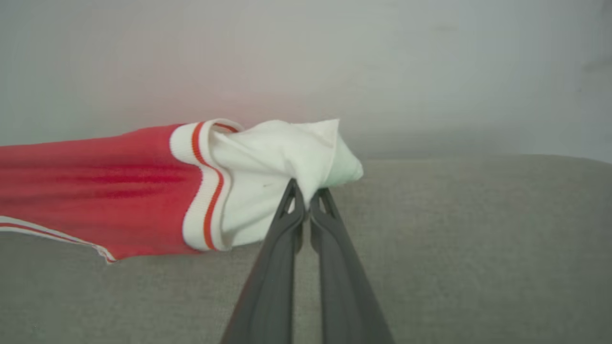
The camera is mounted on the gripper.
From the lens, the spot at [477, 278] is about 16.2 centimeters away.
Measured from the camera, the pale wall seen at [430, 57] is 27.1 centimeters away.
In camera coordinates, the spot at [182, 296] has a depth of 17.6 centimeters.
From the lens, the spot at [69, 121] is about 36.7 centimeters away.
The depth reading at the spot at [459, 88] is 29.8 centimeters.
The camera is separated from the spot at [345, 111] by 33.5 centimeters.
